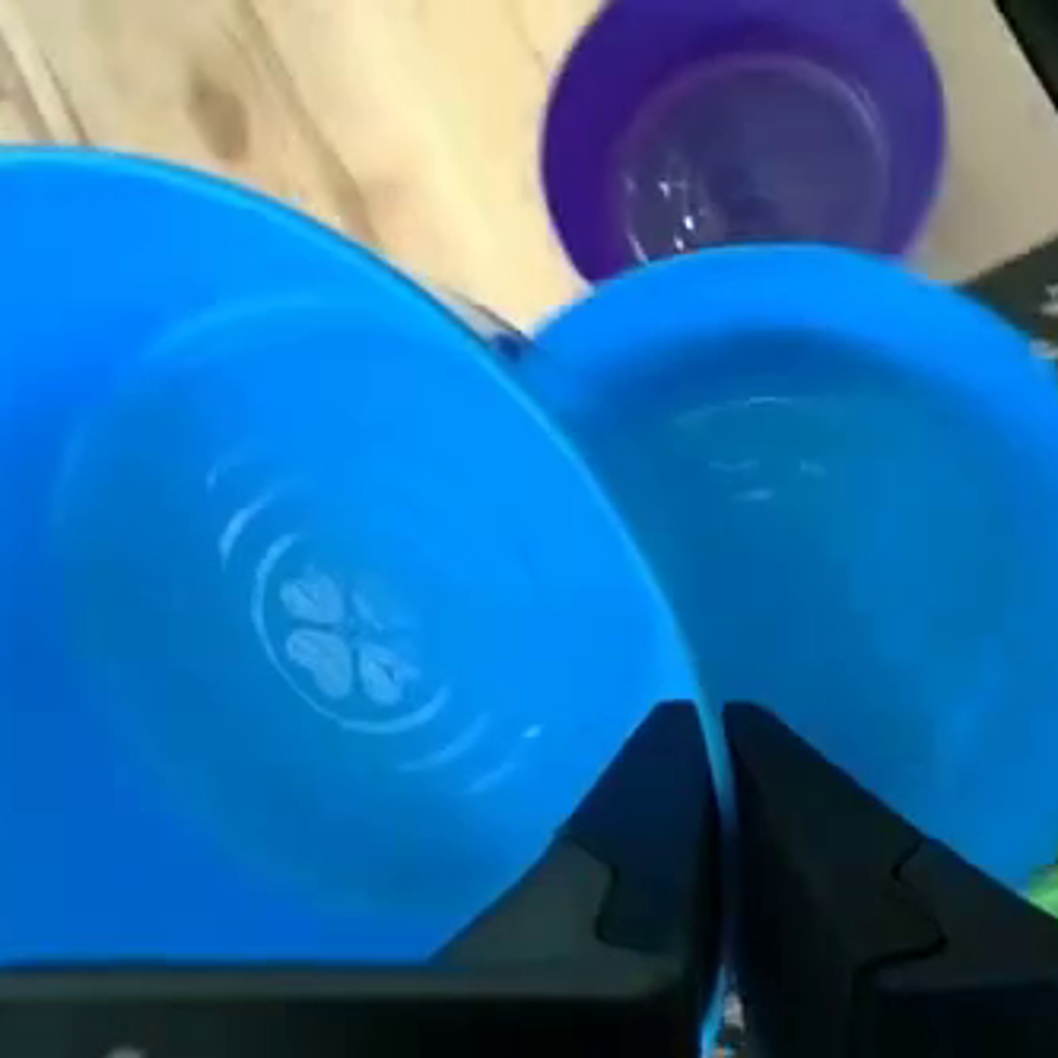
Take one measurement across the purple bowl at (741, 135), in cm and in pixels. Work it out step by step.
Physical size: about 12.1 cm
Edges: (541, 142), (942, 142)
Size in pixels = 942 - 541 = 401 px
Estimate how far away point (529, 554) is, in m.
0.13
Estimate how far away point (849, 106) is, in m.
0.33
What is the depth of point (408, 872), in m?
0.15
